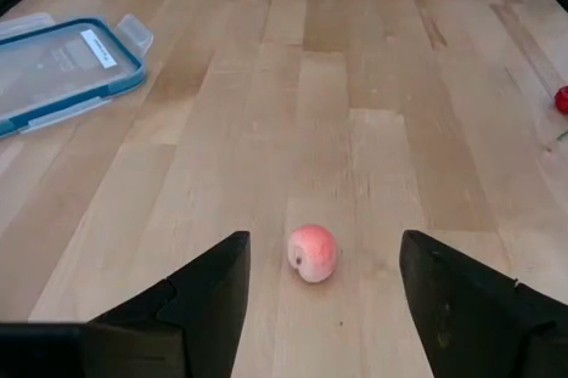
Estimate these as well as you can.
How far off is the small pink fruit from whoever took this picture? Around 224 millimeters.
Any idea how wide the small pink fruit is? Around 27 millimeters.
